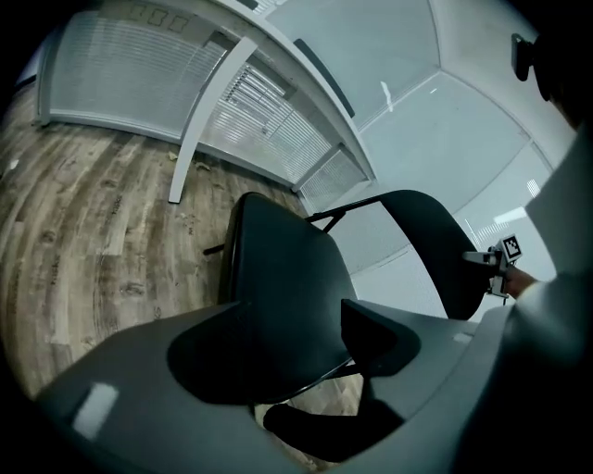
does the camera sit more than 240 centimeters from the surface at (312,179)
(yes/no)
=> No.
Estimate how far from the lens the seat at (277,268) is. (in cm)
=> 22.7 centimeters.
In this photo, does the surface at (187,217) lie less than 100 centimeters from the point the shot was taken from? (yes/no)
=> Yes.
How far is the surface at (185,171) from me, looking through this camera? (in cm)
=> 44.0 centimeters.
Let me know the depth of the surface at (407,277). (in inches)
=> 34.7 inches.
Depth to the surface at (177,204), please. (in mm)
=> 542 millimeters.
